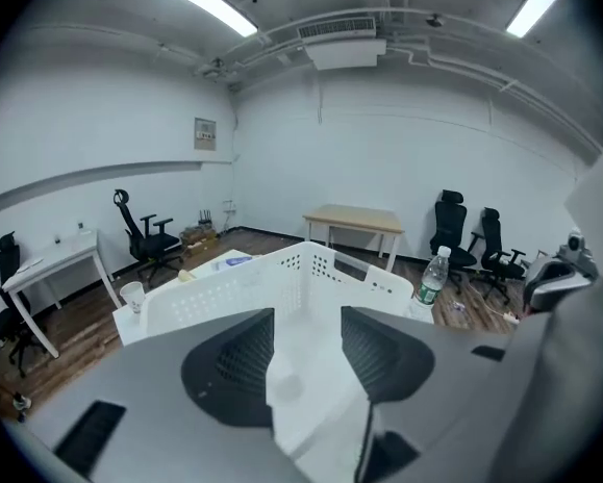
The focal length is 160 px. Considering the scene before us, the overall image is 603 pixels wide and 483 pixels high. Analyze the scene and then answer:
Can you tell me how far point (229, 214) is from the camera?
308.4 cm

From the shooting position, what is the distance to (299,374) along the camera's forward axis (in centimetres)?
28.9

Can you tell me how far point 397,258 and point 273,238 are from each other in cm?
217.1

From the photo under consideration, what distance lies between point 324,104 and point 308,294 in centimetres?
262.5

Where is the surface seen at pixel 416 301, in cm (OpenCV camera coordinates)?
(34.2, 18.4, 39.6)

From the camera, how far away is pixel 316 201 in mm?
2468

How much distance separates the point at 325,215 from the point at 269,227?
1.627 m

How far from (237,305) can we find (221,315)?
1.46 inches

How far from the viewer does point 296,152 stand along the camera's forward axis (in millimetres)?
2294

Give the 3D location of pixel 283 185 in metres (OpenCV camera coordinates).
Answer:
(-0.306, -0.956, 2.587)

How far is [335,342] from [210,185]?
309.1 centimetres

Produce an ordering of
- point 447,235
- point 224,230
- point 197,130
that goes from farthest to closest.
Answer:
point 224,230 → point 197,130 → point 447,235

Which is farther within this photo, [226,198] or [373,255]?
[226,198]

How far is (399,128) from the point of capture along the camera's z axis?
1609mm

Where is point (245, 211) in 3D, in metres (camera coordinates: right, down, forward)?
(-1.167, -0.610, 3.119)

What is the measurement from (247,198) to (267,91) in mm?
2059

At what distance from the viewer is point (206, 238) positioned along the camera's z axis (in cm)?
247.1

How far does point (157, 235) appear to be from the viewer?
1.579 meters

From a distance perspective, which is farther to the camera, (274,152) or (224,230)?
(224,230)

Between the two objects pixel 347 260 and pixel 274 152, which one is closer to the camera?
pixel 347 260

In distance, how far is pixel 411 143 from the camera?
1.615 m

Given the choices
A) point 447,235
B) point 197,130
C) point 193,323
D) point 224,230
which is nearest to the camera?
point 193,323

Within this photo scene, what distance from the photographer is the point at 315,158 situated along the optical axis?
222.3 centimetres
